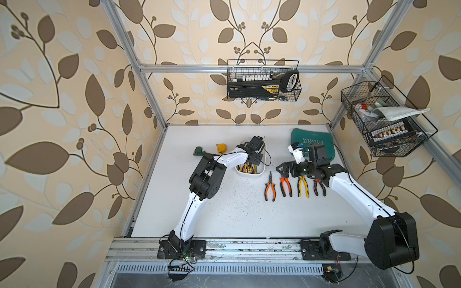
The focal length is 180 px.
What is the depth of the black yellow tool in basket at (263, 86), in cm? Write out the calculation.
Actual span ≈ 11.2 cm
Endpoints: (262, 74), (264, 98)
Span in pixels = √((264 − 262)² + (98 − 74)²) = 24 px
Depth = focal length × actual span / span in pixels = 180 × 11.2 / 24 = 84.0 cm
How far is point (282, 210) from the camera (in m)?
0.87
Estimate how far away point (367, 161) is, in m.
0.95
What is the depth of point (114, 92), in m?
0.79
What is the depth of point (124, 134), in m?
0.86
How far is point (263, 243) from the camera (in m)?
0.78
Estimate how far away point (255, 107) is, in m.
1.15
